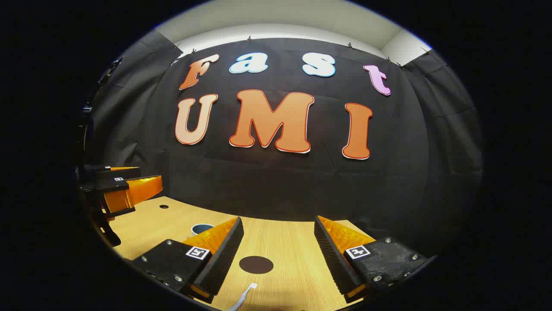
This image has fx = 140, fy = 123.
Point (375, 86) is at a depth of 0.50 m.
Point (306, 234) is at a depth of 0.44 m.
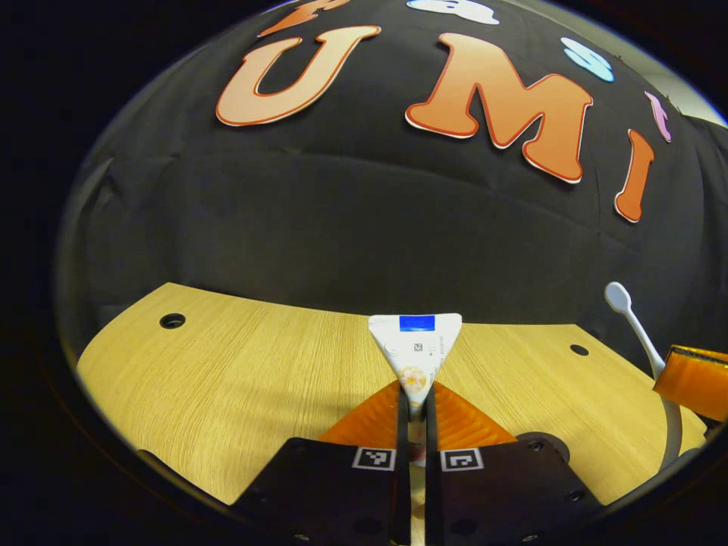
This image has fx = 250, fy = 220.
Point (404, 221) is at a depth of 0.41 m.
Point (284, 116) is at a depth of 0.33 m.
